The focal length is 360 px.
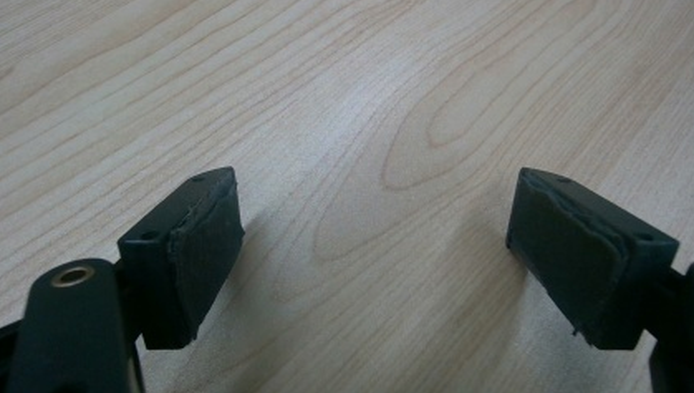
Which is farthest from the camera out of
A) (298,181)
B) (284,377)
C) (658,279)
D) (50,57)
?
(50,57)

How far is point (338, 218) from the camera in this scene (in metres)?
0.106

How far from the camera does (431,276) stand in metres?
0.099

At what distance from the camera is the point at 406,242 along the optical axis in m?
0.103

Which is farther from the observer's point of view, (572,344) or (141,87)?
(141,87)

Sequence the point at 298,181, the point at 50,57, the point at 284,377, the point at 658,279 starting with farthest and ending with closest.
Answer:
the point at 50,57 → the point at 298,181 → the point at 284,377 → the point at 658,279

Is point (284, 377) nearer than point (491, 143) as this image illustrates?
Yes

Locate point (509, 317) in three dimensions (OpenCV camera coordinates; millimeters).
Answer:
(43, 32, 95)

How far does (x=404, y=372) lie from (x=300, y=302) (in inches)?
1.25

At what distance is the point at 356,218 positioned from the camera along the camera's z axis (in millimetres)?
106

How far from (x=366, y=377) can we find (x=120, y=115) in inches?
4.49

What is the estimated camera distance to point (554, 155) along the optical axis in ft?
0.381

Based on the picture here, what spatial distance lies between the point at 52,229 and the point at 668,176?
0.189 m

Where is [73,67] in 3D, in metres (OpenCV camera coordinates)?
(-0.100, -0.047, 0.131)

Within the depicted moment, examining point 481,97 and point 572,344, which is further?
point 481,97

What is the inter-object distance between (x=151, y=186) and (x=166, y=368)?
5.3cm

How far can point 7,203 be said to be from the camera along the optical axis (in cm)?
10.7

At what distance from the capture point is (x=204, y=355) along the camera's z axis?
0.296 ft

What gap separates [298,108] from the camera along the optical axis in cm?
12.3

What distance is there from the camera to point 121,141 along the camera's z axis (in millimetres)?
117

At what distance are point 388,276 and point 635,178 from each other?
8.6 centimetres

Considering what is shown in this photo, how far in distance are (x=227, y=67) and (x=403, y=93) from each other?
0.064 metres

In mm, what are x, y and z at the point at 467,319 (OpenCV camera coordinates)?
(32, 32, 94)
